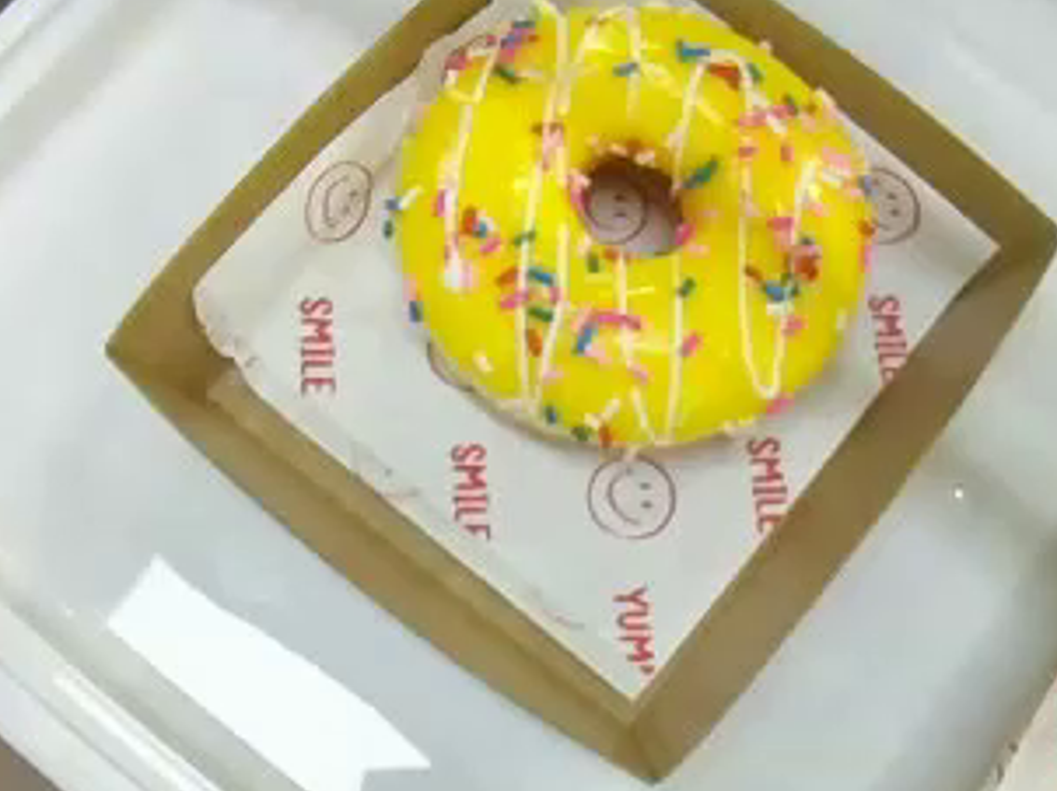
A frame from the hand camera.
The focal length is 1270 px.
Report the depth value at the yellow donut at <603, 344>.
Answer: 8.9 inches
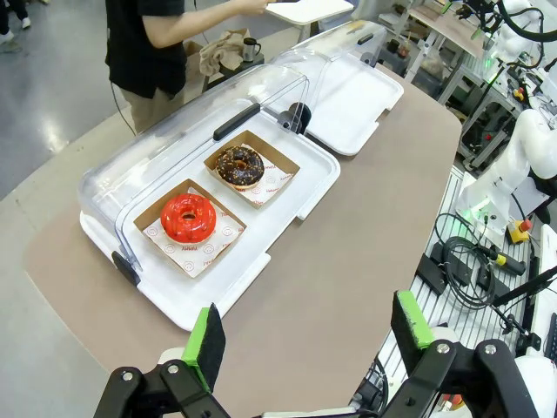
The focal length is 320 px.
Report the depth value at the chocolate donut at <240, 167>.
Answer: 23.3 inches
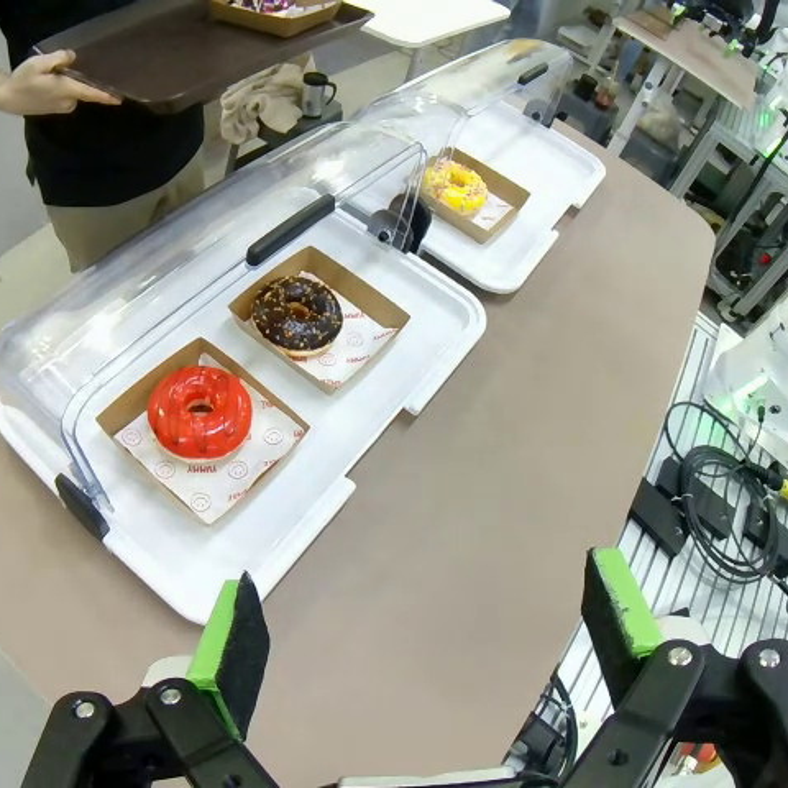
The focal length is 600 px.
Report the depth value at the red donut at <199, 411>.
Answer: 20.2 inches
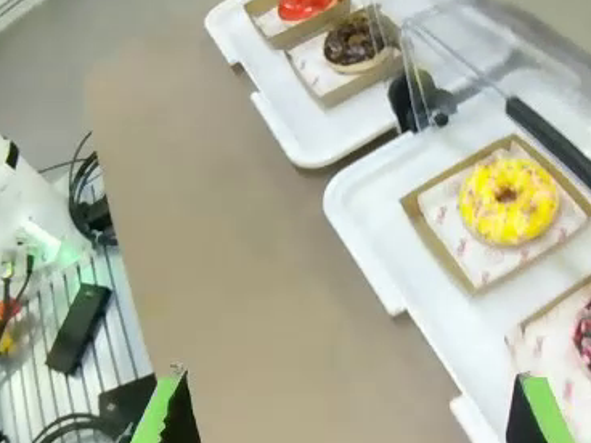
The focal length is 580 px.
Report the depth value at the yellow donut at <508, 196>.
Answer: 21.5 inches
